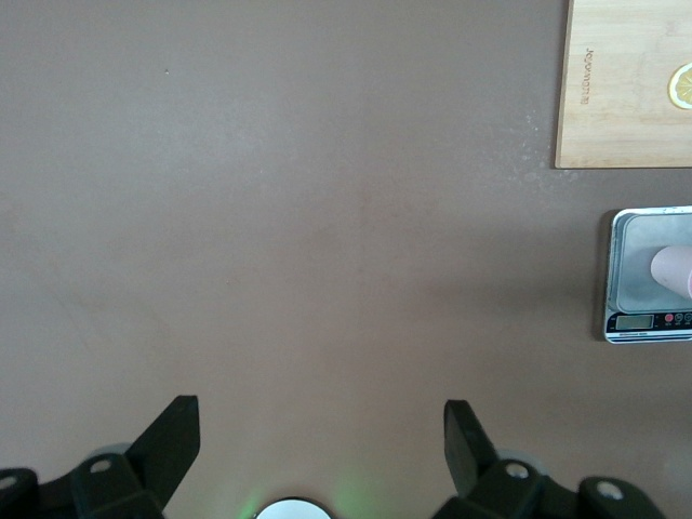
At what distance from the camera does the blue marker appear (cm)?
blue marker not visible
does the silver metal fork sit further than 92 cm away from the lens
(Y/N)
not visible
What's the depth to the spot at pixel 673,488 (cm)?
71.0
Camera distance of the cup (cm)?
53.0
